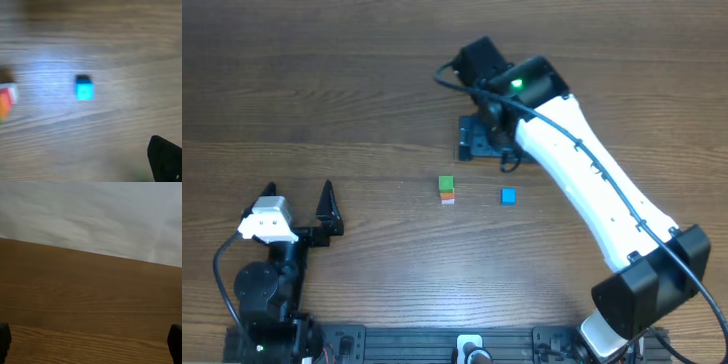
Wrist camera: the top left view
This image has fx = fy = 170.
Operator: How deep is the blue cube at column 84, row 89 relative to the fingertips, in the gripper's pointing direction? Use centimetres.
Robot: ~14.9 cm
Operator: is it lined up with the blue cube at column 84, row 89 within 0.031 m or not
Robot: No
